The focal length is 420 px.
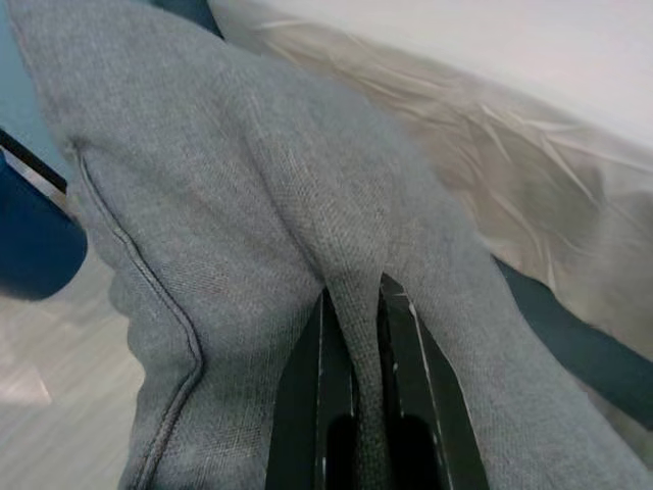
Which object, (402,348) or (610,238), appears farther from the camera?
(610,238)

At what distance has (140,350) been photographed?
11.9 centimetres

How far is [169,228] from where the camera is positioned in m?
0.123

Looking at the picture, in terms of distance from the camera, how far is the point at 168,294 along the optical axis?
11.5 cm

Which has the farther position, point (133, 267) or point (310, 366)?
point (133, 267)

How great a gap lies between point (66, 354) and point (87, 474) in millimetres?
238

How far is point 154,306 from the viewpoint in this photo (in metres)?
0.116

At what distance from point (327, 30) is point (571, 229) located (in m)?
0.399

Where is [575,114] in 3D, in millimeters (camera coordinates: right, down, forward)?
(214, -113, 363)

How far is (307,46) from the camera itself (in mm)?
611

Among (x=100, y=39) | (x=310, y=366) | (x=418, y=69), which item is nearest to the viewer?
(x=310, y=366)

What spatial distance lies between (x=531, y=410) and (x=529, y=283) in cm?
46.1

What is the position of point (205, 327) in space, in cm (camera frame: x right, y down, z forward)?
(-3.4, 2.2, 11.0)

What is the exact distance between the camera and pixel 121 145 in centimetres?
13.3

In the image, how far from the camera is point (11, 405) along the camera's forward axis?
0.797 metres

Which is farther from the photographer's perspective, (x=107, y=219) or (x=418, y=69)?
(x=418, y=69)

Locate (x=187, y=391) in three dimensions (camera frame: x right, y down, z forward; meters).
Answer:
(-0.036, 0.037, 0.102)

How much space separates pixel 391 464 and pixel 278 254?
0.060 meters

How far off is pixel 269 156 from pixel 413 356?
0.064m

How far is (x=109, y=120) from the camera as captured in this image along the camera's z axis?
0.444 feet

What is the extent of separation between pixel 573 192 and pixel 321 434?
1.313 feet

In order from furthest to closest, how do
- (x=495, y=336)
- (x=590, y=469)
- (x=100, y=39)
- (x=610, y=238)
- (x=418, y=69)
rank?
(x=418, y=69) → (x=610, y=238) → (x=100, y=39) → (x=495, y=336) → (x=590, y=469)

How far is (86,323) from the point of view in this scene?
862mm
